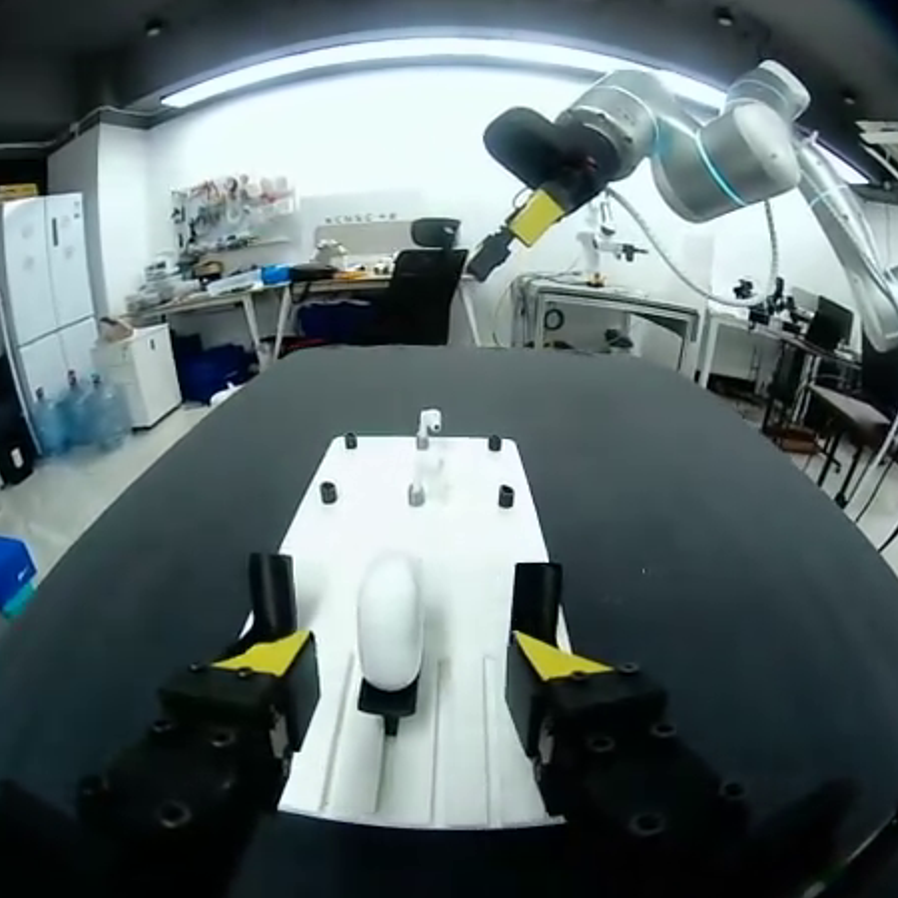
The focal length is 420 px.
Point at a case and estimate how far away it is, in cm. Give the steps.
Position in the image: (390, 619)
Endpoints: (358, 622), (422, 622)
Size in the image = 422 - 358 = 64 px
True size ~ 2.2 cm
Depth = focal length * true size / size in the image = 420 * 2.2 / 64 = 14.4 cm
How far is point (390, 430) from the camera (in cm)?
40.4
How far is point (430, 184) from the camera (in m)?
2.45
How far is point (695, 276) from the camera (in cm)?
219.1
